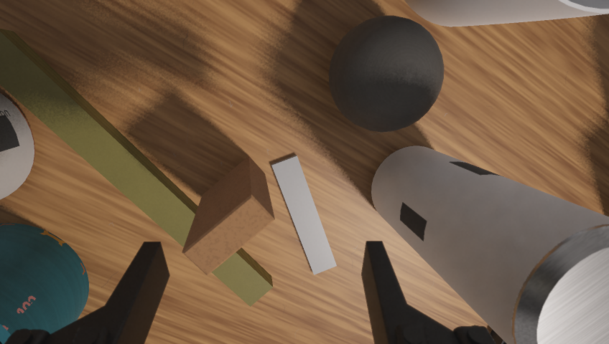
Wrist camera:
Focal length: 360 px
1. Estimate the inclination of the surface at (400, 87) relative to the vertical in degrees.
80
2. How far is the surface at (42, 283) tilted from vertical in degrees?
1
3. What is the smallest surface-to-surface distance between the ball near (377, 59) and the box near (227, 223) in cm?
5.4
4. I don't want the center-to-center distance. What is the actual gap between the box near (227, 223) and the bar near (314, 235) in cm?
0.5
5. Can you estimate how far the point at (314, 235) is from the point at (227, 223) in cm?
9.6
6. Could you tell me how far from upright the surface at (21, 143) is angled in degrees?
0
